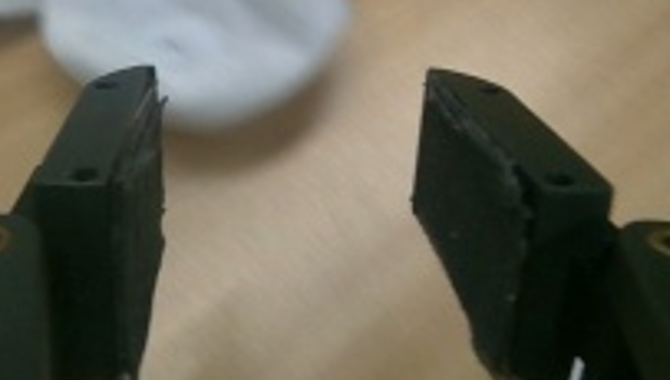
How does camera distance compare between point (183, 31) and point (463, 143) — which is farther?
point (183, 31)

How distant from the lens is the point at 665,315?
6.8 centimetres

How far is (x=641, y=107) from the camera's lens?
0.19m

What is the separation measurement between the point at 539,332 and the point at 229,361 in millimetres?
84

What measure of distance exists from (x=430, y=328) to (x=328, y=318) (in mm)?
22

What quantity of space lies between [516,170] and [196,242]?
3.73 inches

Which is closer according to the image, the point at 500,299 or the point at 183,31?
the point at 500,299

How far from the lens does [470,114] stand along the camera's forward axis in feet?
0.31

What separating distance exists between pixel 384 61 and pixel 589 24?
0.06 meters

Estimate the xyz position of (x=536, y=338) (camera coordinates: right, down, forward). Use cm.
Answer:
(2.3, 1.7, 8.6)

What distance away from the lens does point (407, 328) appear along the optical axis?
0.16 meters

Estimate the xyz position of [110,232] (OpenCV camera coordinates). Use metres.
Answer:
(-0.025, 0.005, 0.077)

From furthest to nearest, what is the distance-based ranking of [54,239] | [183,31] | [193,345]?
[183,31] > [193,345] > [54,239]

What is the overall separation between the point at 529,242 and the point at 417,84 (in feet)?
0.35

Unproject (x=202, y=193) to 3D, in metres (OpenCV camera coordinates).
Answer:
(-0.031, 0.001, 0.167)

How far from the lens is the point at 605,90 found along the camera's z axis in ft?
0.61

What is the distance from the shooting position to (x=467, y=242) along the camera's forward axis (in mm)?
96

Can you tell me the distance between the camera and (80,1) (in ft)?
0.56

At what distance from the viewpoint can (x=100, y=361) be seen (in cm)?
8.2

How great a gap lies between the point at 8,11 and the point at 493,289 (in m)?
0.14

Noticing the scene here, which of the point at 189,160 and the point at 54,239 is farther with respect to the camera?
the point at 189,160

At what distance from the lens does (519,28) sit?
19.3 centimetres

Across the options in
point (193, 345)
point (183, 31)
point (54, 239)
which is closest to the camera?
point (54, 239)
